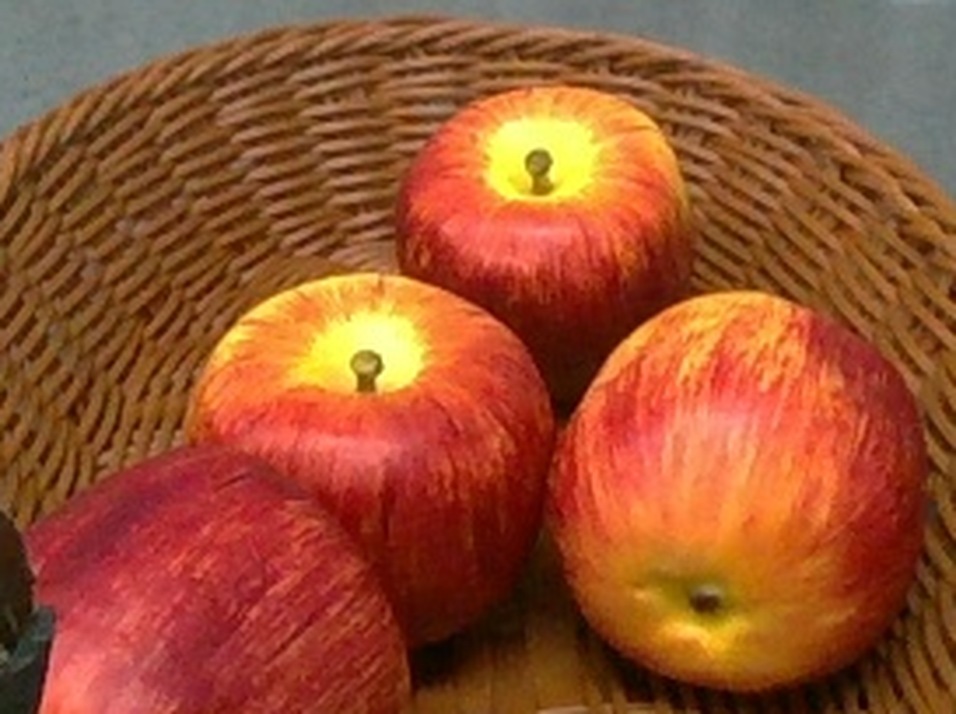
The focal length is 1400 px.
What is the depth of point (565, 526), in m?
0.25
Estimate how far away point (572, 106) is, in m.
0.33
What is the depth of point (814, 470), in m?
0.23
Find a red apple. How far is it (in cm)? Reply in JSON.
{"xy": [376, 386], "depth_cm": 25.1}
